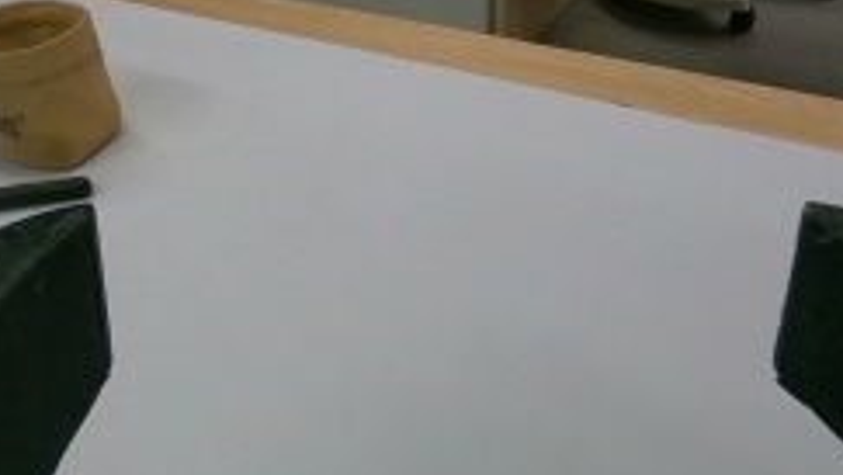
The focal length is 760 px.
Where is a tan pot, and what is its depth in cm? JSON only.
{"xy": [36, 78], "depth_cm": 39.5}
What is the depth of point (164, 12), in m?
0.610
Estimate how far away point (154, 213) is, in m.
0.394
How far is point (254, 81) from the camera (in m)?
0.504
